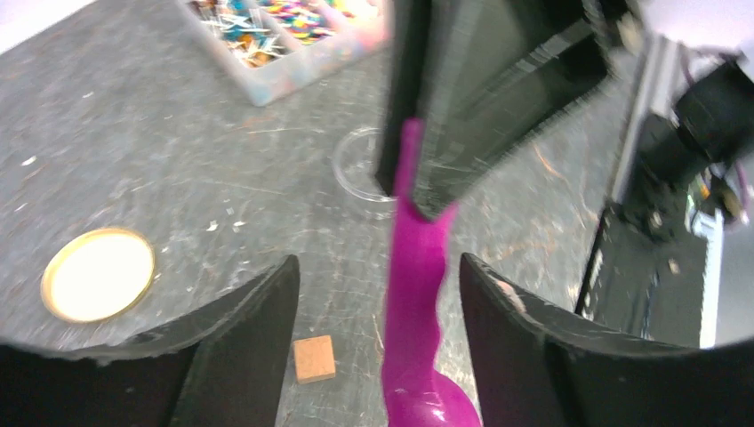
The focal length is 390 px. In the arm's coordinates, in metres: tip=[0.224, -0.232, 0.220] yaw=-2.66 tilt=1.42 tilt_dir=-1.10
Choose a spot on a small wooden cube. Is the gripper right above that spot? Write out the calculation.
Small wooden cube: pixel (312, 349)
Going straight down, the gripper lands at: (363, 363)
Offset right in the image ≈ -0.042 m
Offset up in the image ≈ 0.005 m
Image right, in the arm's axes = (cos(yaw), sin(yaw)) = (cos(-2.66), sin(-2.66)) = (-0.886, -0.463)
Image up, in the arm's axes = (-sin(yaw), cos(yaw)) = (0.463, -0.886)
Move = offset right × image right + offset up × image up = -0.042 × (-0.886, -0.463) + 0.005 × (0.463, -0.886) = (0.040, 0.015) m
New position = tip + move = (0.224, -0.232) + (0.040, 0.015) = (0.264, -0.217) m
Distance to move = √(0.040² + 0.015²) = 0.043 m
Lined up (within 0.02 m)? 0.043 ≥ 0.02, so no
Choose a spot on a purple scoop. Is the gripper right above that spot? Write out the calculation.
Purple scoop: pixel (428, 402)
Going straight down, the gripper lands at: (363, 363)
Offset right in the image ≈ 0.022 m
Offset up in the image ≈ -0.046 m
Image right, in the arm's axes = (cos(yaw), sin(yaw)) = (cos(-2.66), sin(-2.66)) = (-0.886, -0.463)
Image up, in the arm's axes = (-sin(yaw), cos(yaw)) = (0.463, -0.886)
Move = offset right × image right + offset up × image up = 0.022 × (-0.886, -0.463) + (-0.046) × (0.463, -0.886) = (-0.041, 0.031) m
New position = tip + move = (0.224, -0.232) + (-0.041, 0.031) = (0.183, -0.201) m
Distance to move = √((-0.041)² + 0.031²) = 0.051 m
Lined up (within 0.02 m)? 0.051 ≥ 0.02, so no
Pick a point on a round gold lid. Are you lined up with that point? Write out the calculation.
Round gold lid: pixel (100, 269)
Going straight down, the gripper lands at: (363, 363)
Offset right in the image ≈ -0.237 m
Offset up in the image ≈ 0.074 m
Image right, in the arm's axes = (cos(yaw), sin(yaw)) = (cos(-2.66), sin(-2.66)) = (-0.886, -0.463)
Image up, in the arm's axes = (-sin(yaw), cos(yaw)) = (0.463, -0.886)
Move = offset right × image right + offset up × image up = -0.237 × (-0.886, -0.463) + 0.074 × (0.463, -0.886) = (0.244, 0.044) m
New position = tip + move = (0.224, -0.232) + (0.244, 0.044) = (0.468, -0.188) m
Distance to move = √(0.244² + 0.044²) = 0.248 m
Lined up (within 0.02 m)? 0.248 ≥ 0.02, so no
